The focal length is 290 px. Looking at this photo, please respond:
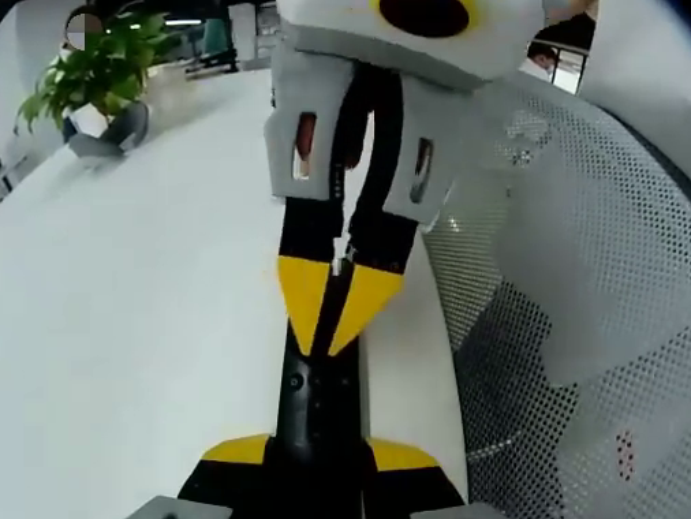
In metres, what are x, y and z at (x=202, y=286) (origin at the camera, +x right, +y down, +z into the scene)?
(-0.097, 0.016, 0.179)

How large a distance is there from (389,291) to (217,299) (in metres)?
0.11

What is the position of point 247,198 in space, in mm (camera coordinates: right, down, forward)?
(-90, -59, 257)

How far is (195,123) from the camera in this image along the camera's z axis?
0.47 m

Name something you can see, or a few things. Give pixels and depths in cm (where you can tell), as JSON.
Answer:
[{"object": "potted green plant", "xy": [97, 79]}, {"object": "white worktop", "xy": [104, 353], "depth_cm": 13.4}]

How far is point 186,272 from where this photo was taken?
0.615 ft

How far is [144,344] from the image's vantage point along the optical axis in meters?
0.14

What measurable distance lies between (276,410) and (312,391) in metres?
0.02

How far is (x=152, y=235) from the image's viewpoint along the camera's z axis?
21.9 centimetres

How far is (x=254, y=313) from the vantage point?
16.6cm

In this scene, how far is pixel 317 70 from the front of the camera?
3.74 inches

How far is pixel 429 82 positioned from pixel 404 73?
1.1 cm

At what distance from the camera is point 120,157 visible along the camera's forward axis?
382 mm

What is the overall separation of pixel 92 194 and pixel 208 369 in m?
0.36

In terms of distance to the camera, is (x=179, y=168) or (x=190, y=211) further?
(x=179, y=168)

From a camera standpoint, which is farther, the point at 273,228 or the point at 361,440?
the point at 273,228

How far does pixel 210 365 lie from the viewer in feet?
0.46

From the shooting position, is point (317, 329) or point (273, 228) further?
point (273, 228)
